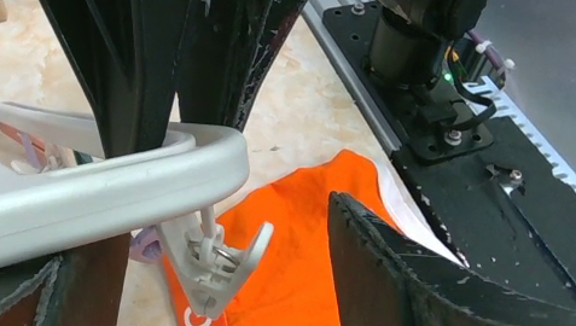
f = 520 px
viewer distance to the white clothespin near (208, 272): 14.6cm
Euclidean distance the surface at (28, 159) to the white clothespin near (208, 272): 29.3cm
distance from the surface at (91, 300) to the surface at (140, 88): 5.1cm
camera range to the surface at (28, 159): 37.8cm
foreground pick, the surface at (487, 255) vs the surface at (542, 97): the surface at (487, 255)
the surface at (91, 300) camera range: 10.5cm
